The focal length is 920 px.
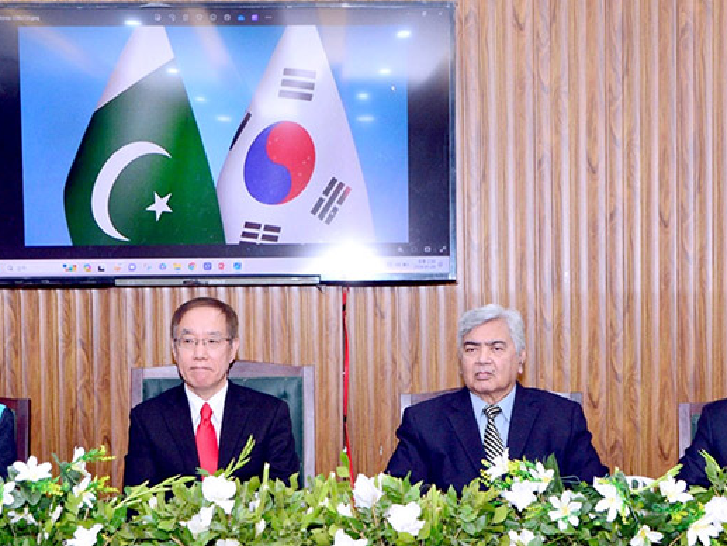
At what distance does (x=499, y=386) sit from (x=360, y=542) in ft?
4.31

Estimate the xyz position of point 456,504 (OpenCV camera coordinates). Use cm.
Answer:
(15, 39, 153)

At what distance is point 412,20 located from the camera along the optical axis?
11.1 ft

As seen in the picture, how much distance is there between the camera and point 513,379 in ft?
8.94

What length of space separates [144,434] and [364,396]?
1.06 m

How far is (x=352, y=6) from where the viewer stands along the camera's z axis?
11.1 feet

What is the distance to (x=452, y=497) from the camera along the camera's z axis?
1.55 metres

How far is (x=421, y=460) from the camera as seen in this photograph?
2.58 metres

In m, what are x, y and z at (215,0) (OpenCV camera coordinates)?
(-0.55, -1.01, 3.39)

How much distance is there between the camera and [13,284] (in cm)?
340

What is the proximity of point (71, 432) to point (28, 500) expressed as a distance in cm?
207

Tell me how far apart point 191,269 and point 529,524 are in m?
2.17

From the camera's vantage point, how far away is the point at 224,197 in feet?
11.2

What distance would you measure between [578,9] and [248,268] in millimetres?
1572

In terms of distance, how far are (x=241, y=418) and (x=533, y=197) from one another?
1449 mm

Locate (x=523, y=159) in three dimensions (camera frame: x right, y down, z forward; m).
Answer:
(0.60, -0.43, 3.46)

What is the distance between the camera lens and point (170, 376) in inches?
116

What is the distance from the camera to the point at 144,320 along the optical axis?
3.45 m
